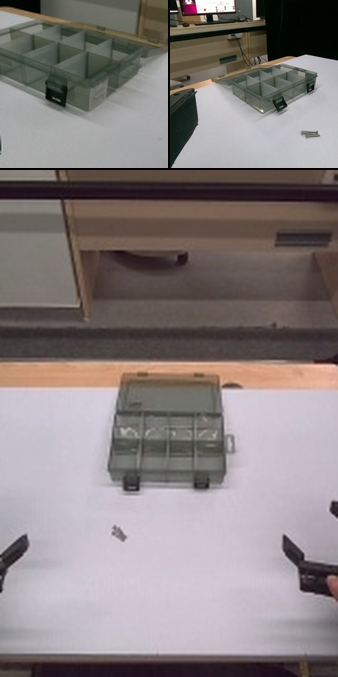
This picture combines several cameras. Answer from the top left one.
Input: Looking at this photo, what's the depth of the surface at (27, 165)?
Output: 22.1 cm
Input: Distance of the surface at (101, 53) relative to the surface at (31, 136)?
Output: 15.9 cm
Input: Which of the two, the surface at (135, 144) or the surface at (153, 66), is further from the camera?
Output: the surface at (153, 66)
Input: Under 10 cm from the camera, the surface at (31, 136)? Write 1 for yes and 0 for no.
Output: 0
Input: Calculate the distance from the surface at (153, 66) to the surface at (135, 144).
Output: 18.4 cm
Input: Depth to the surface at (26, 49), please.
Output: 38.2 cm
